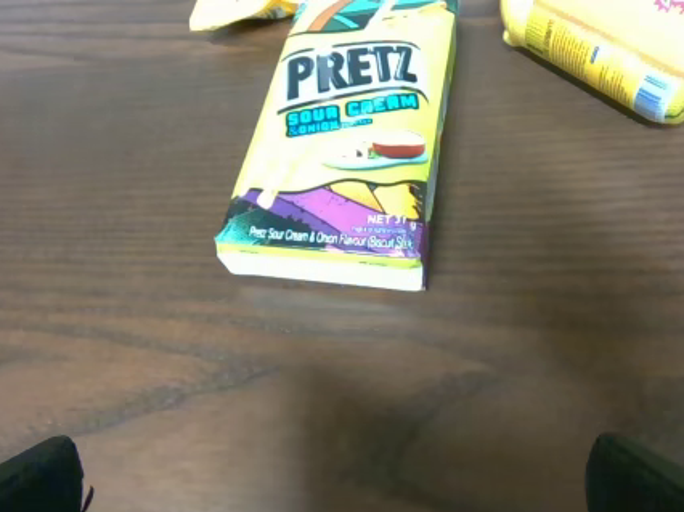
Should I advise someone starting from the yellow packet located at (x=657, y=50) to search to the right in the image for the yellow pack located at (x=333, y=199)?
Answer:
no
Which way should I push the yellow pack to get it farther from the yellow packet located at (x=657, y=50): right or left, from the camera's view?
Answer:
left
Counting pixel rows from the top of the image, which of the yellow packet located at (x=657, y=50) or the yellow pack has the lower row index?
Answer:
the yellow packet
